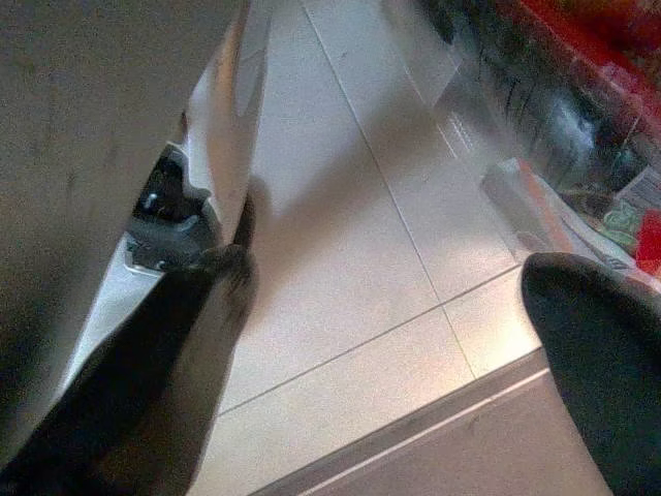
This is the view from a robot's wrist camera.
depth margin the spot at (388, 303) over the spot at (622, 297):
0.533 metres.
viewer distance to the spot at (304, 381):
0.608 metres.
greater camera distance (the spot at (612, 304), the spot at (335, 316)):
The spot at (335, 316).
the spot at (635, 304) depth estimate:
0.070 metres.
true distance the spot at (335, 316) to the spot at (612, 304):
0.542 metres.
the spot at (622, 297) to the spot at (304, 381) straight line:
0.577 metres.
